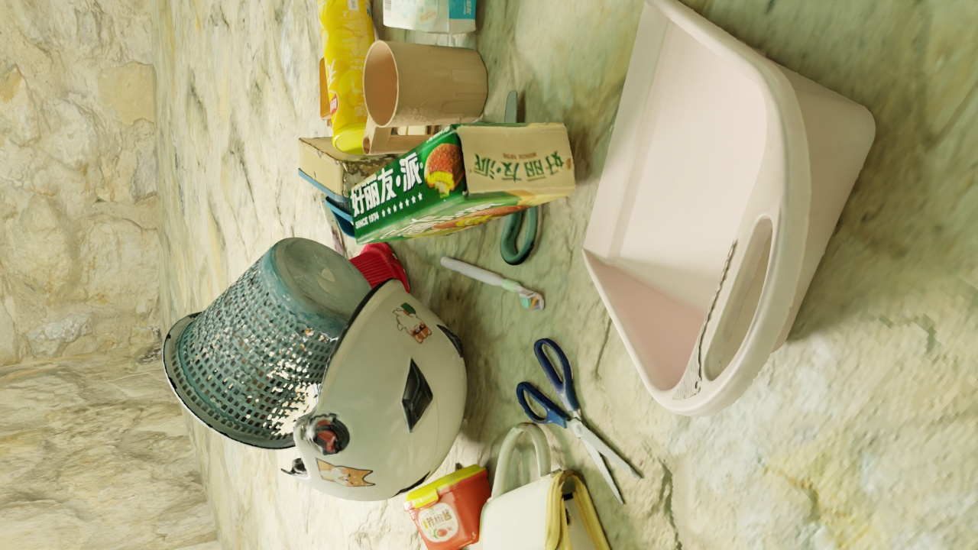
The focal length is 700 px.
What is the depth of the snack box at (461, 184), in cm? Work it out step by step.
Opposite edges: (350, 211), (570, 145)
Real size across the view ≈ 21.5 cm
Size in pixels = √((570 - 350)² + (211 - 145)²) = 230 px
Distance from the camera = focal length × real size / size in pixels = 700 × 21.5 / 230 = 65.4 cm
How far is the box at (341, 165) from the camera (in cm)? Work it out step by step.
Opposite edges: (300, 138), (389, 163)
Real size across the view ≈ 12.7 cm
Size in pixels = √((389 - 300)² + (163 - 138)²) = 92 px
Distance from the camera = focal length × real size / size in pixels = 700 × 12.7 / 92 = 96.6 cm
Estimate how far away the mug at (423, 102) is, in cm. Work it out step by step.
Opposite edges: (364, 95), (488, 95)
Real size across the view ≈ 12.9 cm
Size in pixels = 488 - 364 = 124 px
Distance from the camera = focal length × real size / size in pixels = 700 × 12.9 / 124 = 72.8 cm
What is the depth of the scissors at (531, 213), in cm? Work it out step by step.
Opposite edges: (517, 93), (512, 265)
Real size across the view ≈ 17.6 cm
Size in pixels = √((517 - 512)² + (265 - 93)²) = 172 px
Distance from the camera = focal length × real size / size in pixels = 700 × 17.6 / 172 = 71.6 cm
